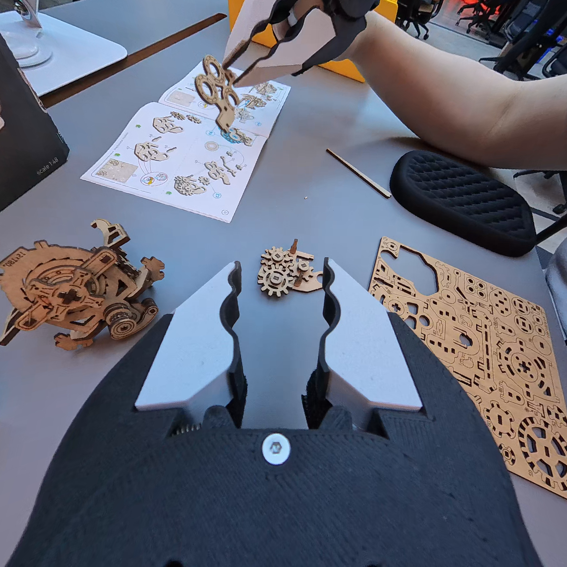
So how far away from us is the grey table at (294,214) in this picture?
Looks like 9.8 inches.

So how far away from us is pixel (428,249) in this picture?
Looks like 10.3 inches.

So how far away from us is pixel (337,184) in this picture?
Looks like 11.2 inches.

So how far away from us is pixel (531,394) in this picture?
Looks like 7.7 inches.

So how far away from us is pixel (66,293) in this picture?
Looks like 4.5 inches.

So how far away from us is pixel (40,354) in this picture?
Looks like 5.8 inches.

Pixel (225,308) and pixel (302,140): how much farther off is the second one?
Pixel (302,140) is 8.7 inches farther back.

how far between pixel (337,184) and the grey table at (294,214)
My estimate is 3.2 inches.

